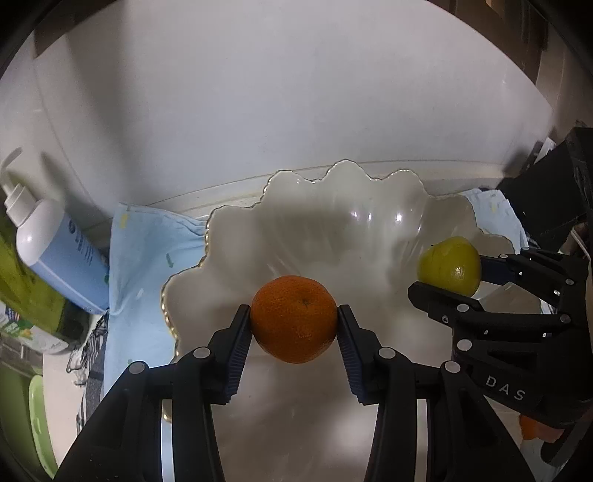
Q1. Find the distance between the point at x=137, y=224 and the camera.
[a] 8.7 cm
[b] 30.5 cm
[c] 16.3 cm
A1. c

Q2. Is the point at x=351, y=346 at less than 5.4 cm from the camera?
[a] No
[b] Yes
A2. a

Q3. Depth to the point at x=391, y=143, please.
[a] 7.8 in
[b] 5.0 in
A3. a

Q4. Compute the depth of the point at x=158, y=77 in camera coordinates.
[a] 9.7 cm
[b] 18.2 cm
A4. a

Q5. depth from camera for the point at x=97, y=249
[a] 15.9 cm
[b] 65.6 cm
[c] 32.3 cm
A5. a

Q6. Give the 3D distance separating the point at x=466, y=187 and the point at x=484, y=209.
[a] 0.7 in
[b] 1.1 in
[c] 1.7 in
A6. c

